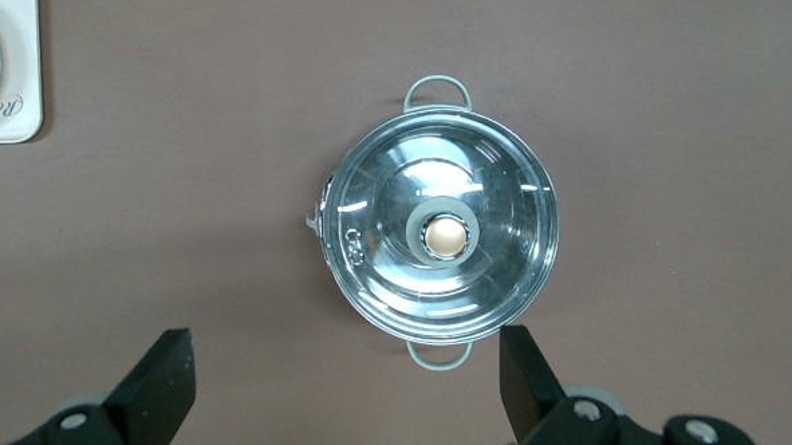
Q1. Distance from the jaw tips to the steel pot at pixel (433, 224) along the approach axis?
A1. 31.1 cm

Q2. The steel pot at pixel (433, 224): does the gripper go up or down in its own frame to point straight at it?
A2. down

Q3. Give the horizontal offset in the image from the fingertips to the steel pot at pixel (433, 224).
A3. 6.2 cm right

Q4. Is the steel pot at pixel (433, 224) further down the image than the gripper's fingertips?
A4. no

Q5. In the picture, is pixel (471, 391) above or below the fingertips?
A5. below

